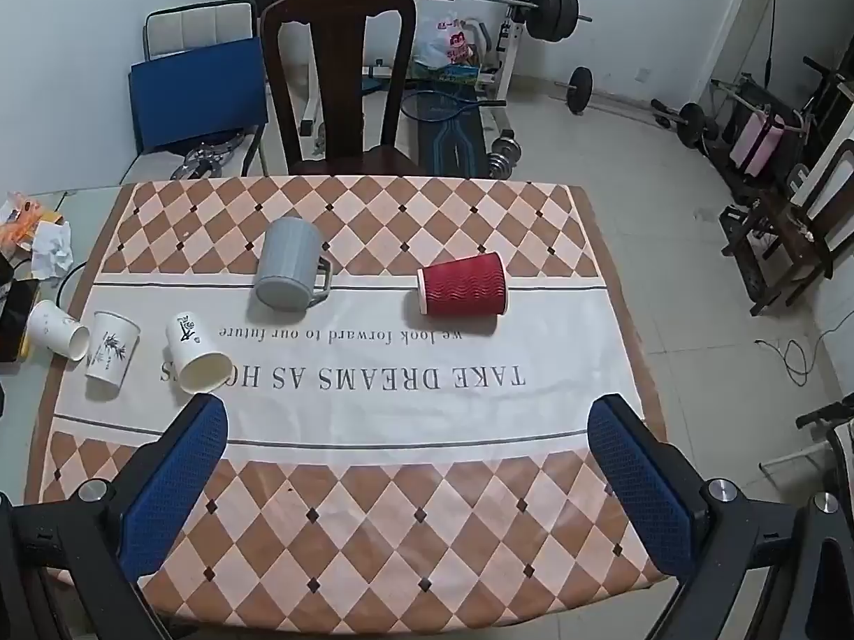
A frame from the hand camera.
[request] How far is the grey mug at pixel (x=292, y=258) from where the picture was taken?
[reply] Approximately 55.3 cm
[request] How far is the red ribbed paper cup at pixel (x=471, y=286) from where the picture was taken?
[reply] Approximately 56.1 cm
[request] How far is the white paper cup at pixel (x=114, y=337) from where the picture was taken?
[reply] Approximately 47.5 cm
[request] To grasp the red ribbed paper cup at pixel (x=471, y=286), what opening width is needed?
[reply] Approximately 7.6 cm
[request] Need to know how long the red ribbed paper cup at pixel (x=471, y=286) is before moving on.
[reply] Approximately 11.4 cm
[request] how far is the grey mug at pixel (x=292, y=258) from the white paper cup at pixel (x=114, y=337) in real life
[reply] Approximately 27.4 cm
